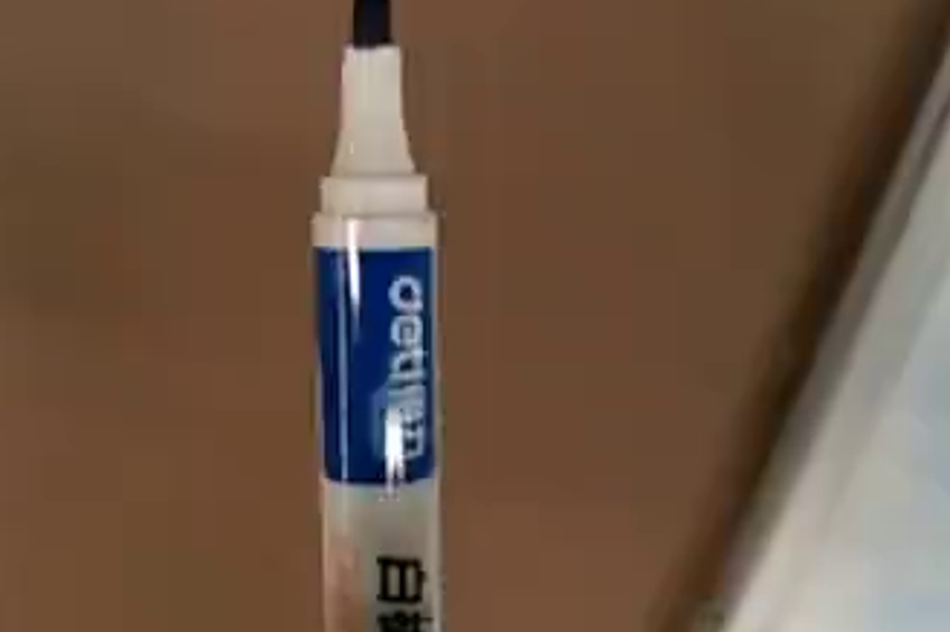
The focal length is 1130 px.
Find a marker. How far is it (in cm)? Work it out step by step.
Location: (372, 230)
Edge pixels: (322, 510), (435, 509)
Size in the image = sqrt((435 - 322)^2 + (510 - 509)^2) = 113 px
Real size: about 1.3 cm
Depth = focal length * real size / size in the image = 1130 * 1.3 / 113 = 13.0 cm
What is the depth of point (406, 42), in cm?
24.9
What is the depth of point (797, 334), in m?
0.283
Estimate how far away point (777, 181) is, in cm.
26.2
